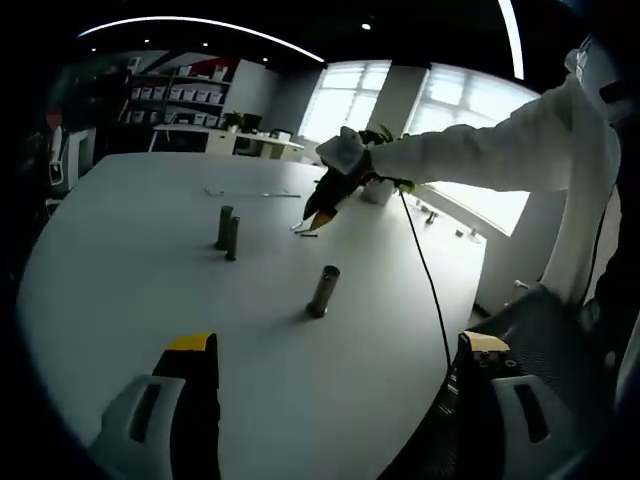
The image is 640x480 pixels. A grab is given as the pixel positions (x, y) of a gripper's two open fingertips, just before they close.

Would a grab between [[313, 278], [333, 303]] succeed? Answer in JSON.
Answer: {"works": true}

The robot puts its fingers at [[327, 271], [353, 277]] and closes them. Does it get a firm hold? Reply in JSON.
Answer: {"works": false, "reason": "misses"}

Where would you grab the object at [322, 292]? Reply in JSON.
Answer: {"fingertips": [[308, 287], [338, 294]]}

